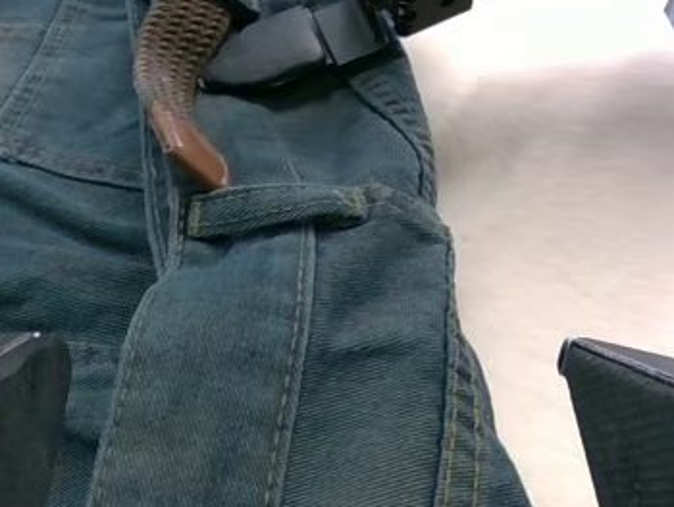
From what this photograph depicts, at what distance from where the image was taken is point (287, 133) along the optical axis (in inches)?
10.68

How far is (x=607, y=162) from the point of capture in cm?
31.7

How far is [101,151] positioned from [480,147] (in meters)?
0.151

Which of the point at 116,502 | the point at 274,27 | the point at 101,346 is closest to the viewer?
the point at 116,502

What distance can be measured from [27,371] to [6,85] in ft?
0.765

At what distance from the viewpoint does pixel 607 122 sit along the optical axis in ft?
1.099

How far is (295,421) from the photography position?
0.183 meters

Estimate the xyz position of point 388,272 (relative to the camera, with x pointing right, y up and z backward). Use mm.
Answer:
(14, -6, -217)

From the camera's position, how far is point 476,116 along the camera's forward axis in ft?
1.092

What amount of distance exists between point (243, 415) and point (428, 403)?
0.046 m

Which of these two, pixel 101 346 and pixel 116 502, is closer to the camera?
pixel 116 502

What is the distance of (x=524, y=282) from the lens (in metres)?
0.272

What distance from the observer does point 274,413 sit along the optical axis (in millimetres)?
183

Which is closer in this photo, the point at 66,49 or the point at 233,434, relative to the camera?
the point at 233,434

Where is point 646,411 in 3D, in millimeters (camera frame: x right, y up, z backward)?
(34, -17, -84)

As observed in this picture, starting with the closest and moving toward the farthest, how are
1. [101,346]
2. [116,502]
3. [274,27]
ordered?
[116,502] < [101,346] < [274,27]

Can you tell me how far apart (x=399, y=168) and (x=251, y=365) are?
0.096 metres

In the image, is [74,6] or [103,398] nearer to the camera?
[103,398]

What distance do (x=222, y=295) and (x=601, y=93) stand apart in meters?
0.221

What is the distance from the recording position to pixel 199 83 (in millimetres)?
280

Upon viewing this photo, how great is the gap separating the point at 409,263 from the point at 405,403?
4.7cm

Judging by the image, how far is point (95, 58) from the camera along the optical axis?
300 millimetres

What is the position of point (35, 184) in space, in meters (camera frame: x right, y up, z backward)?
(-0.098, 0.023, -0.242)
